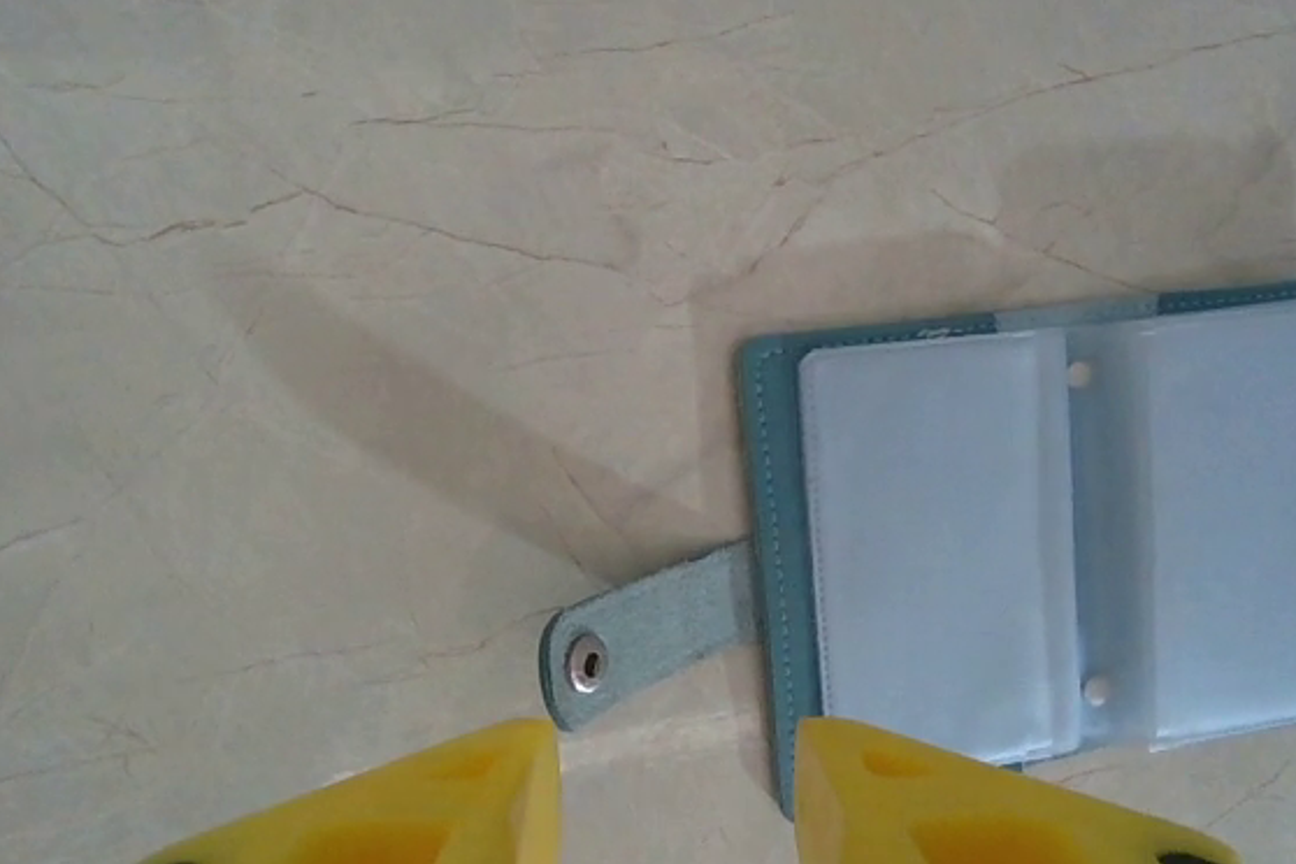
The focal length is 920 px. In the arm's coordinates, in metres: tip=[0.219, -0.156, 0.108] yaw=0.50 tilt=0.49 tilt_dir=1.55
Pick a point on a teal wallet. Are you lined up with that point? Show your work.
Teal wallet: at (1067, 528)
Spot straight below the gripper: (555, 582)
Error right in the picture ≈ 0.108 m
Error up in the picture ≈ 0.008 m
Picture right, in the arm's axes = (cos(yaw), sin(yaw)) = (cos(0.50), sin(0.50)) = (0.878, 0.479)
Picture up, in the arm's axes = (-sin(yaw), cos(yaw)) = (-0.479, 0.878)
Move = error right × picture right + error up × picture up = 0.108 × (0.878, 0.479) + 0.008 × (-0.479, 0.878) = (0.091, 0.059) m
Goal = tip + move = (0.219, -0.156) + (0.091, 0.059) = (0.310, -0.097) m
Length of the move = √(0.091² + 0.059²) = 0.108 m
Lined up (within 0.02 m)? 0.108 ≥ 0.02, so no
